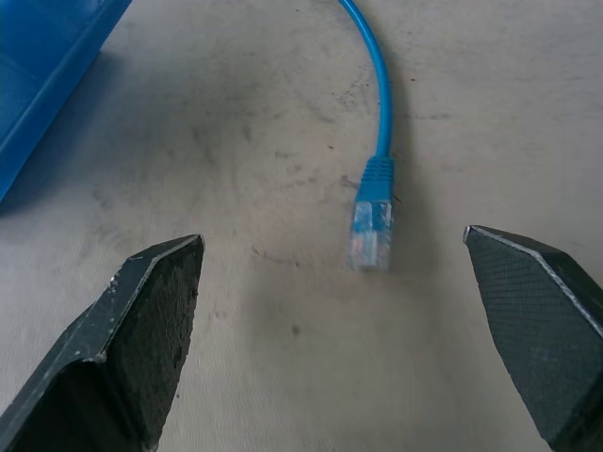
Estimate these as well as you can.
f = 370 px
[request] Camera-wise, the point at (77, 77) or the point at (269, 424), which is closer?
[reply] point at (269, 424)
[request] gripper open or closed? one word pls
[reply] Open.
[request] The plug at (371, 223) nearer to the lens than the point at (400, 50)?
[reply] Yes.
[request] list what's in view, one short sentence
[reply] There's a network cable with a clear connector, part of a plastic container, two dark gripper fingers and a scuffed grey surface.
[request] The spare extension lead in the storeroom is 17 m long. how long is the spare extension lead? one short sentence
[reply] The spare extension lead is 17 m long.
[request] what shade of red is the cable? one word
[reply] Blue.
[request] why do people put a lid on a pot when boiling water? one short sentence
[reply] A lid keeps the heat in so the water boils sooner.
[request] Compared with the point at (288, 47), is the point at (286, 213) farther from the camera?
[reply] No.
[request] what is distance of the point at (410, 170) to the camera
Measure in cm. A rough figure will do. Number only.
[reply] 13
